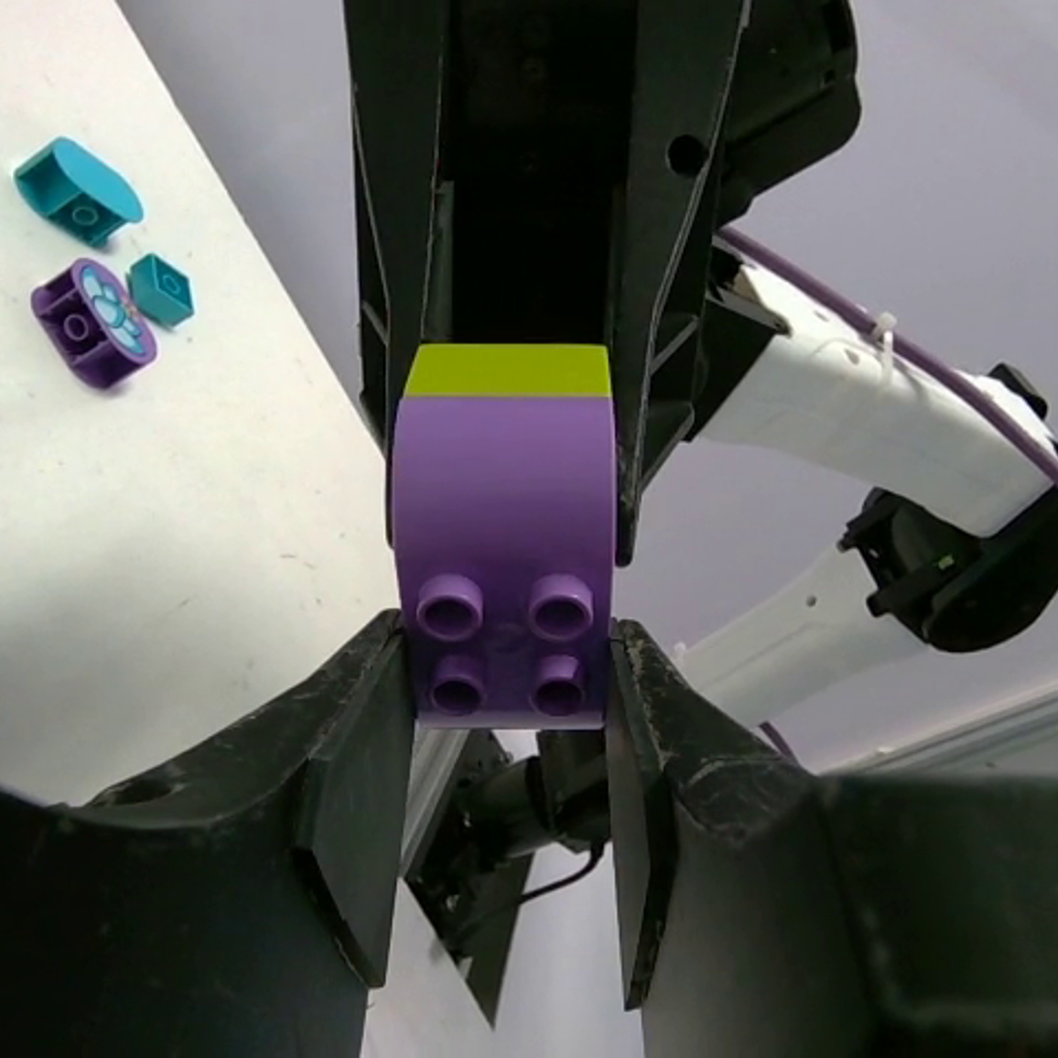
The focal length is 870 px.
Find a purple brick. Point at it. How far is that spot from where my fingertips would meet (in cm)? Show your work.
Where the fingertips would meet: pixel (512, 634), depth ≈ 14.9 cm
Purple brick: pixel (503, 519), depth ≈ 12.5 cm
Ahead = object depth − fingertip depth = 12.5 − 14.9 = -2.4 cm
Right of the fingertips ≈ 0.0 cm
Down from the fingertips ≈ -1.9 cm
Distance = √(ahead² + right² + down²) = √((-2.4)² + 0.0² + (-1.9)²) = 3.1 cm
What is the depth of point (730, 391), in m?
0.33
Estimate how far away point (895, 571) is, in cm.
47.2
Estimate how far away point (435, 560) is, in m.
0.13
